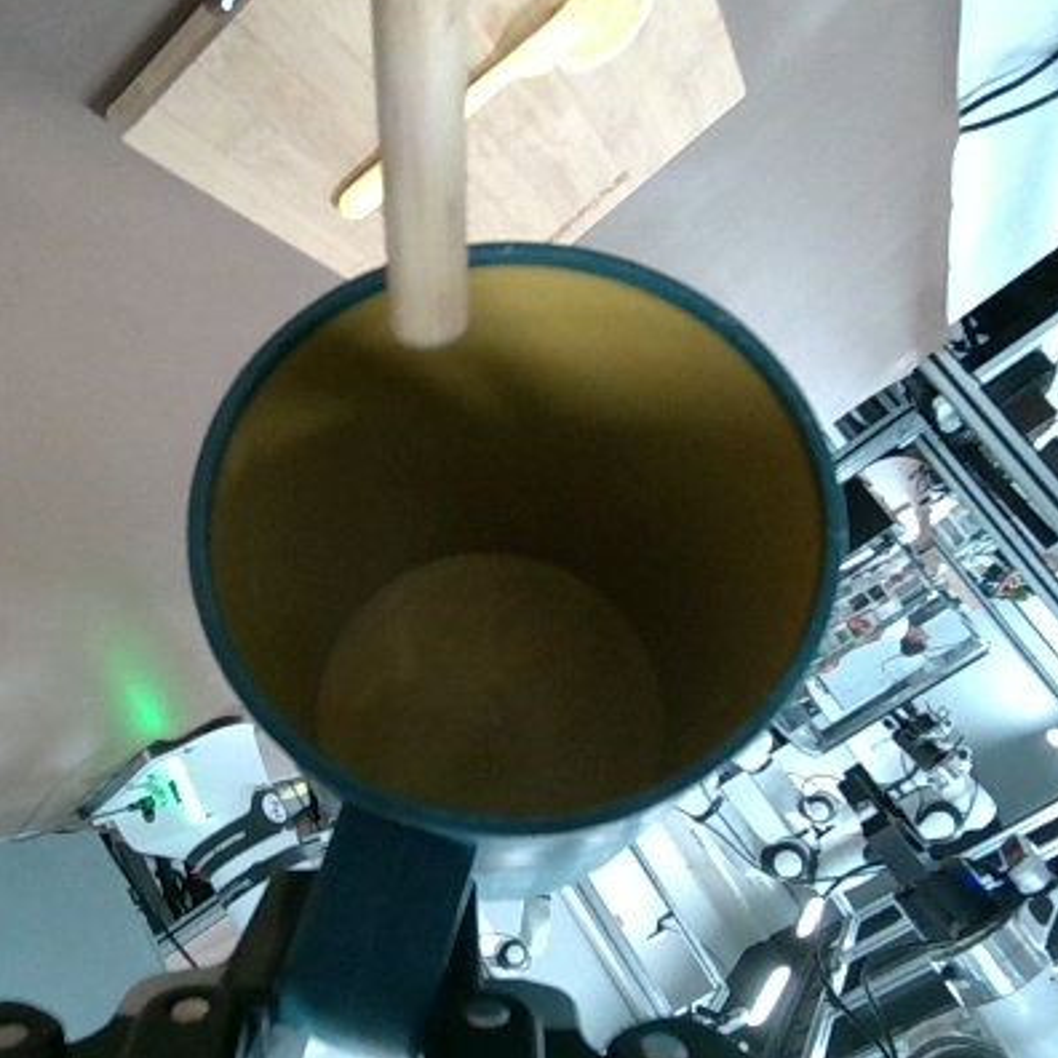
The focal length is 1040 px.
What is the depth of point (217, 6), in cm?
38.5
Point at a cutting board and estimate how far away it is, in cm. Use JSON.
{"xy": [255, 105], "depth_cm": 43.1}
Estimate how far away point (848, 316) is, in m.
1.178
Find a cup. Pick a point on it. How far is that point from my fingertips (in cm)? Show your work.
Where the fingertips would meet: at (368, 969), depth ≈ 16.4 cm
Cup: at (516, 565), depth ≈ 19.2 cm
Forward = object depth - fingertip depth = 19.2 - 16.4 = 2.8 cm
Right of the fingertips ≈ 2.6 cm
Down from the fingertips ≈ -6.5 cm
Total distance = √(forward² + right² + down²) = √(2.8² + 2.6² + (-6.5)²) = 7.5 cm
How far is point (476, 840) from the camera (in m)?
0.119
